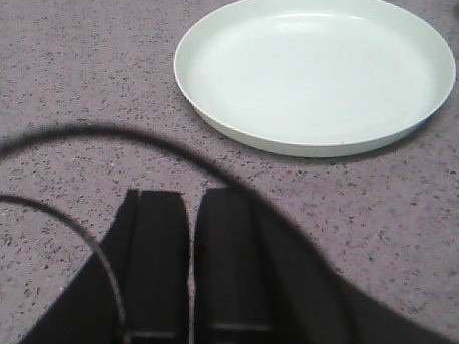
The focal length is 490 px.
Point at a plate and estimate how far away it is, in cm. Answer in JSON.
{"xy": [296, 72], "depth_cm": 35.2}
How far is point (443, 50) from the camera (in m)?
0.326
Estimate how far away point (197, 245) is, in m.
0.099
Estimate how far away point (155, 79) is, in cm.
36.6
